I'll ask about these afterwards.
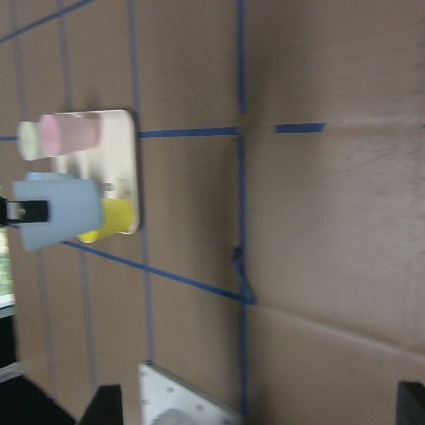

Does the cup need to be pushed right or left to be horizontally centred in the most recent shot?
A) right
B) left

A

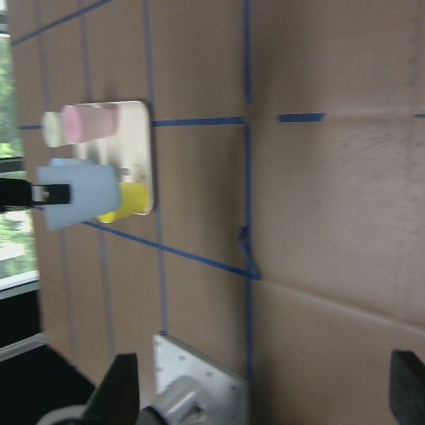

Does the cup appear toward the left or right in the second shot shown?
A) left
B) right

A

